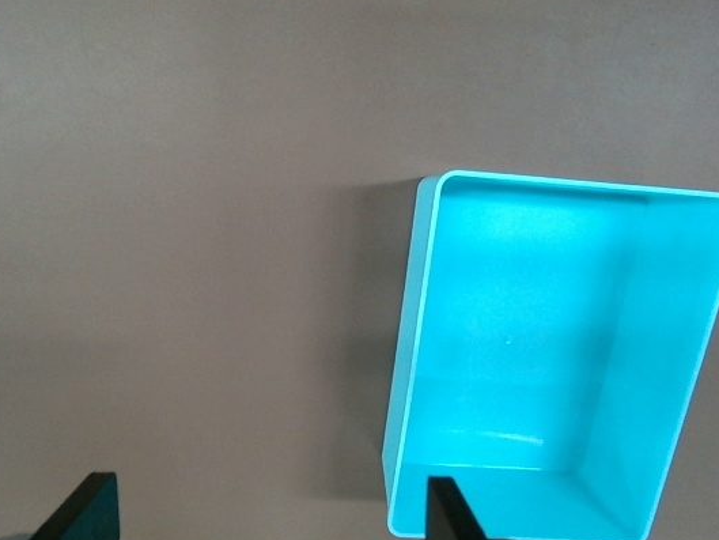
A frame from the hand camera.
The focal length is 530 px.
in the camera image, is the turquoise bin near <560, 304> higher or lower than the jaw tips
Higher.
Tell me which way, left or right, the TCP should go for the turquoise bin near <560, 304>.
Right.
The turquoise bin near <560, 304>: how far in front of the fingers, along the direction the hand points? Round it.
Around 0.36 m.
